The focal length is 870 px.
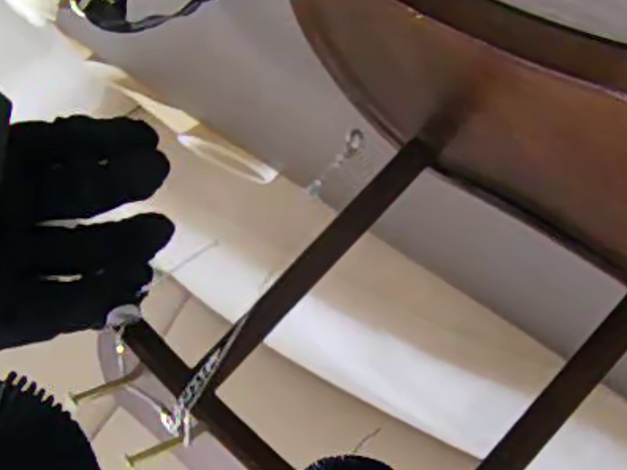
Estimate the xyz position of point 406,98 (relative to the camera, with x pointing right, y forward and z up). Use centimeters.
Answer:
(4.0, 37.3, 5.6)

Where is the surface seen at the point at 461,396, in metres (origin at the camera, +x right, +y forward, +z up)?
(0.100, 0.566, -0.108)

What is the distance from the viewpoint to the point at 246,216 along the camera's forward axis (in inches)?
28.63

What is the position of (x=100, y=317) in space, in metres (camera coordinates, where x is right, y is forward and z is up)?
(-0.093, 0.389, -0.037)

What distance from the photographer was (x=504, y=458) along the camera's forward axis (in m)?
0.295

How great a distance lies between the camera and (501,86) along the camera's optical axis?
0.979 ft

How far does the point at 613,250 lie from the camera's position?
333 mm

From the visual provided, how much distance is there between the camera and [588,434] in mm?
503

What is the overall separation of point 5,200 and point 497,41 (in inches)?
8.79

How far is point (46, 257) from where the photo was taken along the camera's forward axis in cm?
39.0

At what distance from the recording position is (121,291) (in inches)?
15.61

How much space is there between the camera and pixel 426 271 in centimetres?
63.0

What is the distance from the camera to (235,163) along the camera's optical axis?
0.753 meters

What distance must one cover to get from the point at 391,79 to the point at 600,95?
0.125 metres
